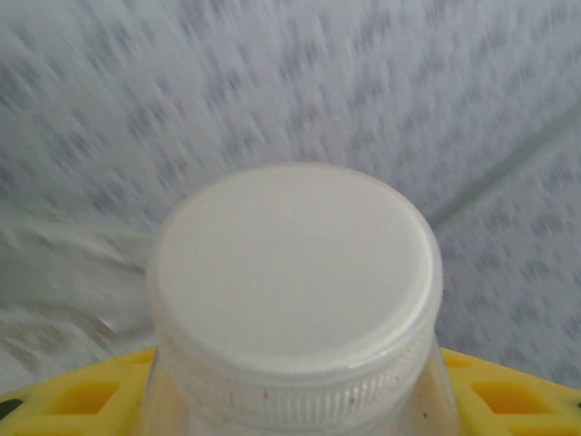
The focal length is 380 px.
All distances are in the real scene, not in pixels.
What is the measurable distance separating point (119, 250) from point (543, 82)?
2.208 ft

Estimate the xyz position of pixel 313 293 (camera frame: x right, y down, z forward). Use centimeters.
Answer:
(0.4, 1.2, 6.1)

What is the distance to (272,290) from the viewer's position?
6.1cm

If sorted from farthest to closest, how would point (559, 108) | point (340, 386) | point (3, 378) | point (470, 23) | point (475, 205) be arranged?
point (475, 205) > point (559, 108) > point (470, 23) > point (3, 378) > point (340, 386)

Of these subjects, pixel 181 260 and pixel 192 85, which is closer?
pixel 181 260

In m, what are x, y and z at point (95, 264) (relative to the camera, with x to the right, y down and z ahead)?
(-0.230, 0.054, 0.445)

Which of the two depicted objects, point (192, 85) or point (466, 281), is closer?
point (192, 85)

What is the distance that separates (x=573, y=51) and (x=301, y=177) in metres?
0.675

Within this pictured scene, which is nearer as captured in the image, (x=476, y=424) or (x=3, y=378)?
(x=476, y=424)

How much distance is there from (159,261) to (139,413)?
1.06 inches

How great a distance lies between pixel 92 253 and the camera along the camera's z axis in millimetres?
451

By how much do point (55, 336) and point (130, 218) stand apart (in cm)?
18.6

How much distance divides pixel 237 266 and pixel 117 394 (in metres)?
0.032

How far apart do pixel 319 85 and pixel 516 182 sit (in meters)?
0.516

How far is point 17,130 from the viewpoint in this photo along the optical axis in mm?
362

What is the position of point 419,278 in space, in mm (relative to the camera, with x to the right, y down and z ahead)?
(22, 10, 64)

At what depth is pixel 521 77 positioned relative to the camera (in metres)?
0.563

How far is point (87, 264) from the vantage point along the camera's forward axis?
1.439ft

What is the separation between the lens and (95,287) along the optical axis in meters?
0.427

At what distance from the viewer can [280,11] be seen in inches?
14.10

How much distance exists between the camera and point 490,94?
0.569 m

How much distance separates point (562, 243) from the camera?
675 millimetres

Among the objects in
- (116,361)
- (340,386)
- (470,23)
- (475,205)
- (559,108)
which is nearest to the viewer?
(340,386)
